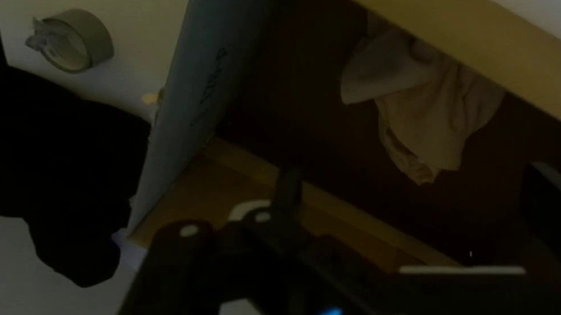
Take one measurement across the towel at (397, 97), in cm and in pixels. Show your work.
Physical size ≈ 18.8 cm
Edge pixels: (345, 66), (466, 139)
Apparent size = √((466 - 345)² + (139 - 66)²) = 141 px
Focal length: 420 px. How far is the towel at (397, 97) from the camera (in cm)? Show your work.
Depth = focal length · physical size / apparent size = 420 · 18.8 / 141 = 56.0 cm
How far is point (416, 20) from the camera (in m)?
0.28
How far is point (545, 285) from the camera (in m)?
0.09
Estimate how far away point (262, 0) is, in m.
0.47
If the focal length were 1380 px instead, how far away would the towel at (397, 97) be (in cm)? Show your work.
Depth = focal length · physical size / apparent size = 1380 · 18.8 / 141 = 184.0 cm
